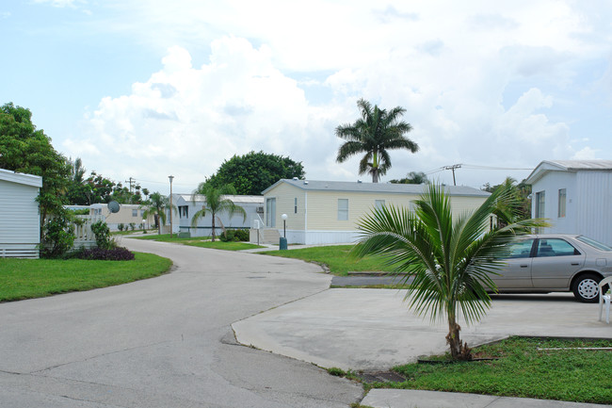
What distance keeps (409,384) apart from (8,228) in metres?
18.3

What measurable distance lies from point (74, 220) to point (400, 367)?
59.7 ft

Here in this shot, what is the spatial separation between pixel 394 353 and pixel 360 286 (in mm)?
7363

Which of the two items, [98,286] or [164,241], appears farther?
[164,241]

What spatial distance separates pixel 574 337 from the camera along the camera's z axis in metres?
7.34

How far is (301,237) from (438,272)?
87.6 ft

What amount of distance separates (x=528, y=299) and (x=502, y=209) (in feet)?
19.2

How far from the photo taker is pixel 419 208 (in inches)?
271

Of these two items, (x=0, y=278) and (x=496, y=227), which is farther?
(x=0, y=278)

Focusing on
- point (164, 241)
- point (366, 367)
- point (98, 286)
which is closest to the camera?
point (366, 367)

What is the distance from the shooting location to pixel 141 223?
7156 cm

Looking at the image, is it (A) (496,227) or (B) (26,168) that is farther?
(B) (26,168)

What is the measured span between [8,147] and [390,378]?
25.6 meters

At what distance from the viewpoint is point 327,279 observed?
17.2m

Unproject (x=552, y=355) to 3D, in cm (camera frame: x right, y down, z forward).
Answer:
(302, 186, 657)

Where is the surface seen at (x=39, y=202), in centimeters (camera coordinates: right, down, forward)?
(-1001, -7, 2012)

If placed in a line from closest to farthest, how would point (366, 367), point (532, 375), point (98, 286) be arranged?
point (532, 375) → point (366, 367) → point (98, 286)

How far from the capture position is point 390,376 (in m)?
6.55

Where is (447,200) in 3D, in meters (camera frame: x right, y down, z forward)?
(1.78, -0.05, 6.75)

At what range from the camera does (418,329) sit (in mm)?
8742

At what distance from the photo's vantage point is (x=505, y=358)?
6.60 m

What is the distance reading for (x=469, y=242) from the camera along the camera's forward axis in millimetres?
6609

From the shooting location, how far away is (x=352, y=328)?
9.00 meters
